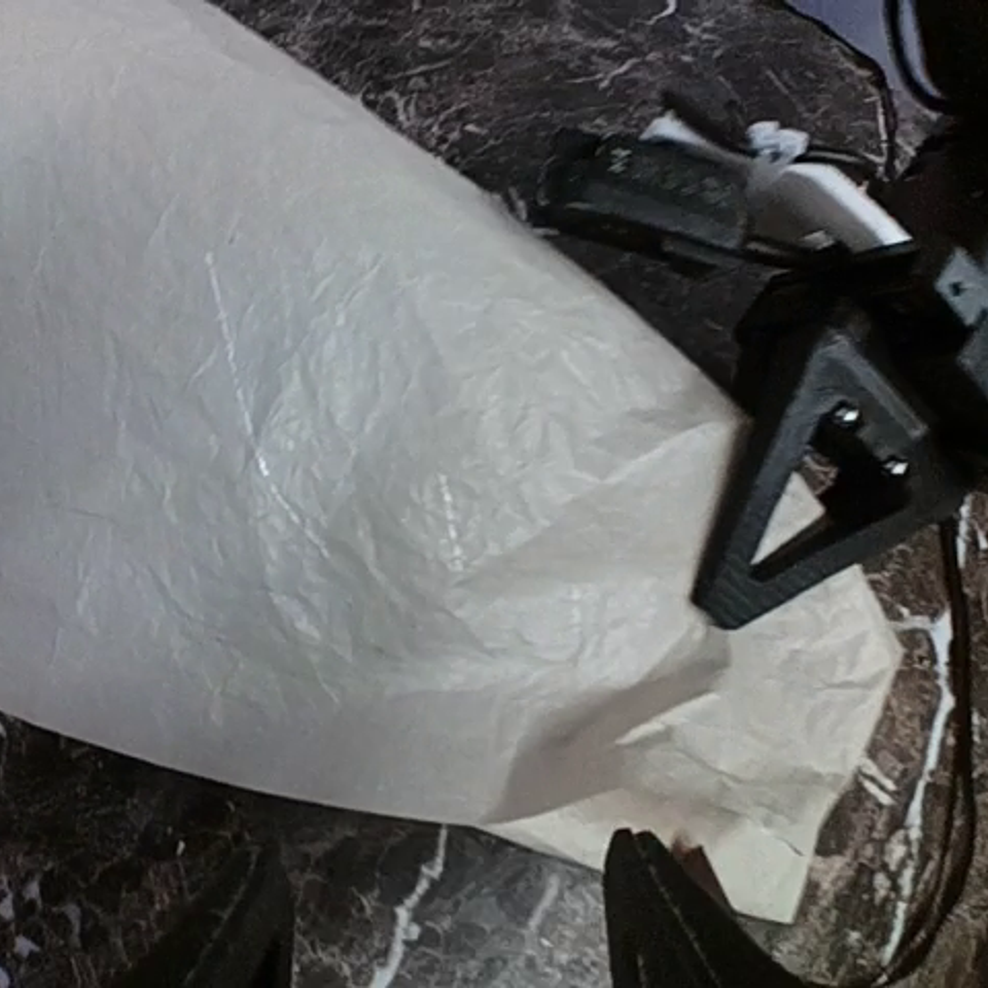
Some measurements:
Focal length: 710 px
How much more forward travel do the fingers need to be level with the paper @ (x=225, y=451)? 8.1 centimeters
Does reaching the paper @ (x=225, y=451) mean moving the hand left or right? Left
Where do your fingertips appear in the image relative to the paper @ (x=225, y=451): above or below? Below
